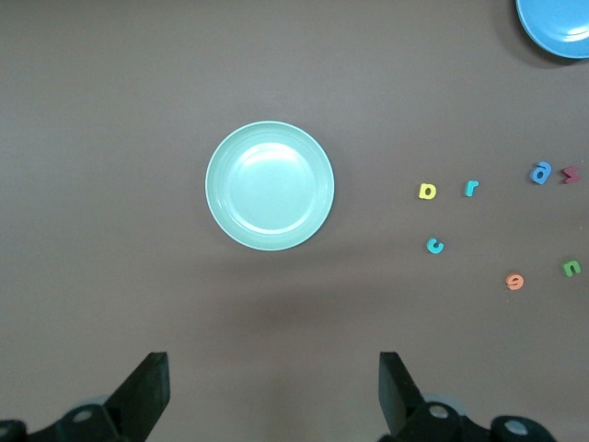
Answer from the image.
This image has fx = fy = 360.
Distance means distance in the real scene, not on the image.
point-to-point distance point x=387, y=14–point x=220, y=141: 32.0 centimetres
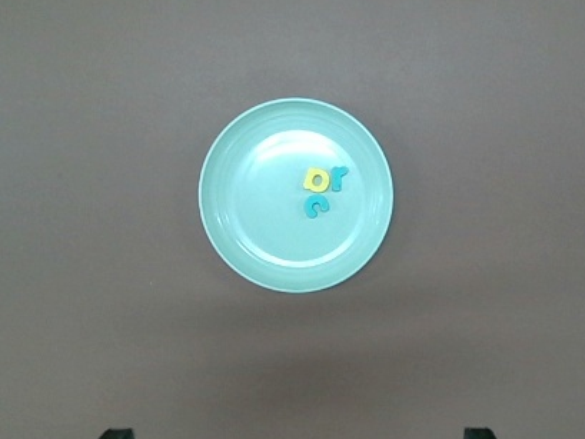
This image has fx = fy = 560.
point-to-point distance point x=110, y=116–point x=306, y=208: 22.7 centimetres
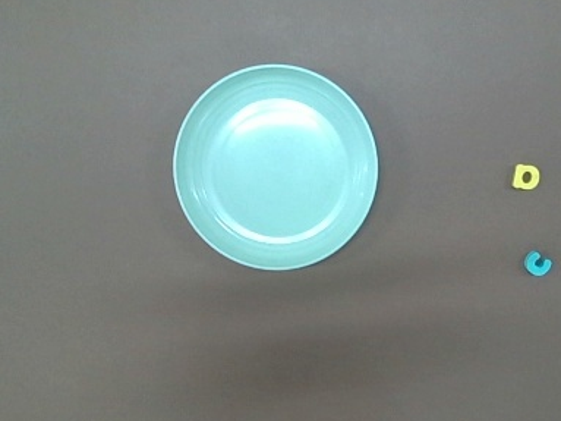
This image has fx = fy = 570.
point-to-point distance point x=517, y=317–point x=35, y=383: 52.0 centimetres
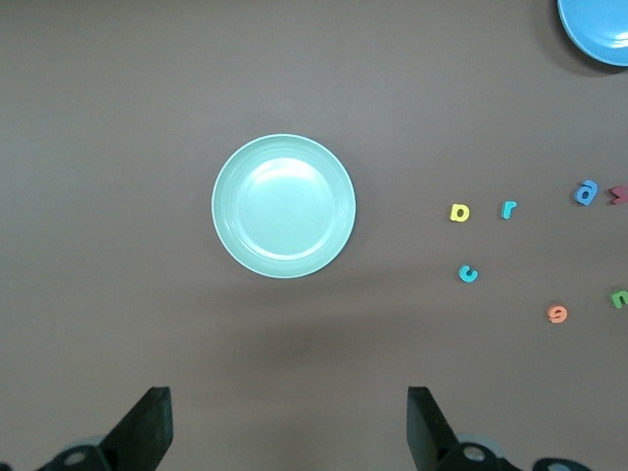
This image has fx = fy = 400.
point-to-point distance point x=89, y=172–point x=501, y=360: 67.1 centimetres
